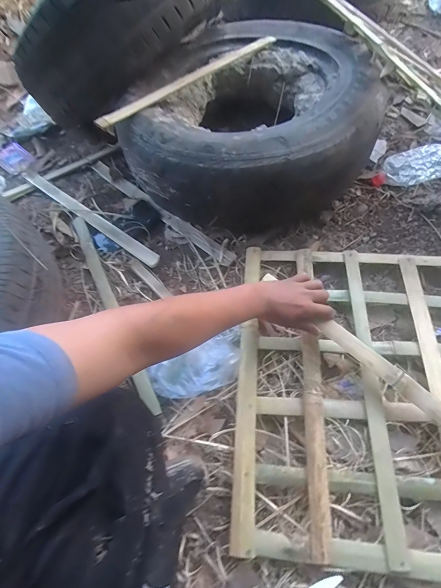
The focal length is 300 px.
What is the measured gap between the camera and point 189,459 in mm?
436

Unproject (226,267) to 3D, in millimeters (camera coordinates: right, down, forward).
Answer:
(13, -57, 646)

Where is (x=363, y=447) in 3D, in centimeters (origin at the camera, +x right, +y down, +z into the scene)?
(21.9, 23.6, 46.5)

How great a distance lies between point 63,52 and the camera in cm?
63.5

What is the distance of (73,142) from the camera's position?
0.993 metres

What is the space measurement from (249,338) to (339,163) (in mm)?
363

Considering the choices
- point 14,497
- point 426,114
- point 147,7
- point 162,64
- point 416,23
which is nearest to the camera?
point 14,497

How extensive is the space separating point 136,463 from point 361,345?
0.366m

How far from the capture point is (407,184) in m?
0.711

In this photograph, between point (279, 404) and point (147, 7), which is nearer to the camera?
point (279, 404)

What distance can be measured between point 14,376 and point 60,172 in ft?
2.672

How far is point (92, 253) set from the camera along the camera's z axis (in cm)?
69.3

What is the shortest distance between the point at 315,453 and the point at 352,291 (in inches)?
11.58

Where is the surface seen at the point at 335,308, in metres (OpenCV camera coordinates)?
(0.225, 0.028, 0.592)

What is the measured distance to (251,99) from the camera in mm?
778

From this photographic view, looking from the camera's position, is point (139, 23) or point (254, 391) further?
point (139, 23)

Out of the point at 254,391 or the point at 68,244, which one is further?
the point at 68,244

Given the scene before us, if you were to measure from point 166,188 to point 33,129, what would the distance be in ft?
2.225

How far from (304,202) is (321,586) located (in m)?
0.580

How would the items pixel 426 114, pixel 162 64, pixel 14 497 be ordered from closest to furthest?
1. pixel 14 497
2. pixel 162 64
3. pixel 426 114

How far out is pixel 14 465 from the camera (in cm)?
32.8

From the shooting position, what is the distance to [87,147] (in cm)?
91.9

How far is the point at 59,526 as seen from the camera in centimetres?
30.4
